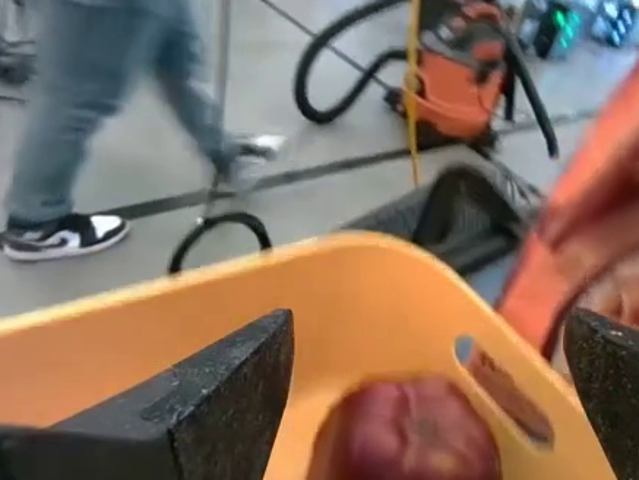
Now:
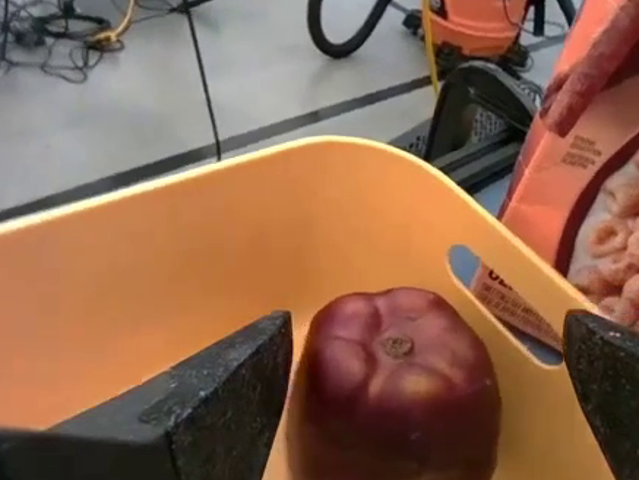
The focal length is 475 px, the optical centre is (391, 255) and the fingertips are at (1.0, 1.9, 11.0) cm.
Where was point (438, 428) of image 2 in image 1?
out of view
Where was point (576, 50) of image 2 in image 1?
[568, 187]
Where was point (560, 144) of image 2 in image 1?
[552, 257]
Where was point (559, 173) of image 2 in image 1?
[549, 280]
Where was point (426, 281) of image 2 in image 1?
[433, 363]
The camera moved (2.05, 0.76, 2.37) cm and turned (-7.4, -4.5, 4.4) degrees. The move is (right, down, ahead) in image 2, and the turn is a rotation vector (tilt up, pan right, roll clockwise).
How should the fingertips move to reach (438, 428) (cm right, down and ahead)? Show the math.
Same point in image 1: out of view, so can't triangulate
Depth by eye ≈ 10.2 cm
Right of the camera = (x - centre x) × depth / focal length = (438 - 391) × 10.2 / 475 = 1.0 cm
Down from the camera = (y - centre y) × depth / focal length = (428 - 255) × 10.2 / 475 = 3.7 cm
From the fingertips = (right, down, depth) - fingertips = (1.0, 3.7, 10.2) - (1.0, 1.9, 11.0) = (0.0, 1.8, -0.8) cm
Is that point where the fingertips would close? maybe
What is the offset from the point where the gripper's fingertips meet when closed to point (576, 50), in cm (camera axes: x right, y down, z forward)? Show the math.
Same point in image 1: (568, 187)
Lens distortion: small
Corrected for the turn = (568, 187) rotated by (7.4, 4.5, -4.4) degrees = (609, 104)
Parallax in y = 104 - 50 = 54 px
Pixels from centre = 104 - 255 = -151 px
Depth = (focal length × move down - pixels from centre × move ahead) / parallax = (475 × 0.76 - (-151) × 2.37) / 54 = (361 - (-357.87)) / 54 = 718.87 / 54 = 13.3 cm
Right of the camera = (x - centre x) × depth / focal length = (576 - 391) × 13.3 / 475 = 5.2 cm
Down from the camera = (y - centre y) × depth / focal length = (50 - 255) × 13.3 / 475 = -5.7 cm
From the fingertips = (right, down, depth) - fingertips = (5.2, -5.7, 13.3) - (1.0, 1.9, 11.0) = (4.2, -7.6, 2.3) cm
Is that point where the fingertips would close? no
